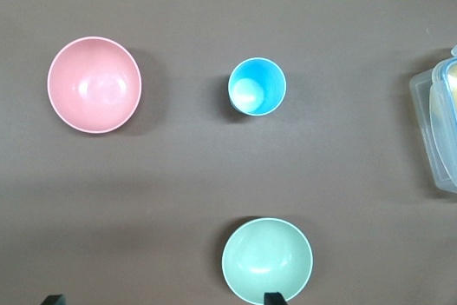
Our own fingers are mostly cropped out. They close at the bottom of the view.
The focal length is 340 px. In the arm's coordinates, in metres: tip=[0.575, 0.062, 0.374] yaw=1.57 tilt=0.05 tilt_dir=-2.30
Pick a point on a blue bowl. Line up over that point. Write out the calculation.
Blue bowl: at (257, 82)
Where the gripper would land: (188, 192)
Error right in the picture ~ 0.108 m
Error up in the picture ~ 0.171 m
Picture right, in the arm's axes = (cos(yaw), sin(yaw)) = (cos(1.57), sin(1.57)) = (0.001, 1.000)
Picture up, in the arm's axes = (-sin(yaw), cos(yaw)) = (-1.000, 0.001)
Move = error right * picture right + error up * picture up = 0.108 * (0.001, 1.000) + 0.171 * (-1.000, 0.001) = (-0.171, 0.108) m
Goal = tip + move = (0.575, 0.062) + (-0.171, 0.108) = (0.404, 0.170) m
Distance to move = sqrt((-0.171)**2 + 0.108**2) = 0.202 m
Lined up before moving (within 0.02 m)? 0.202 >= 0.02, so no
